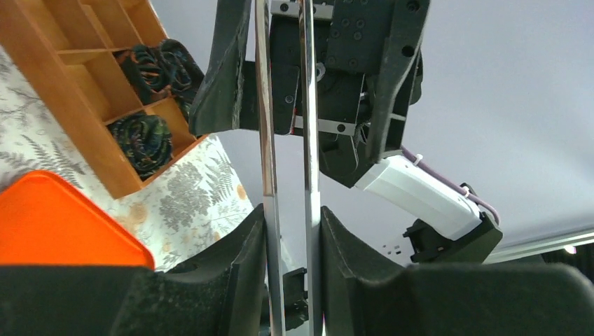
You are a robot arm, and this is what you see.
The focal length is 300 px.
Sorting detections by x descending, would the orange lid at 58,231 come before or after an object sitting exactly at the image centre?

after

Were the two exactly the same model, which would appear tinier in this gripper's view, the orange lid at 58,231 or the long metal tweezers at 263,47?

the orange lid

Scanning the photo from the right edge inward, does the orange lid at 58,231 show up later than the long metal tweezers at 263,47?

yes

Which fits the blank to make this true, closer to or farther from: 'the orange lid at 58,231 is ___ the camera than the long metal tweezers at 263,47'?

farther from

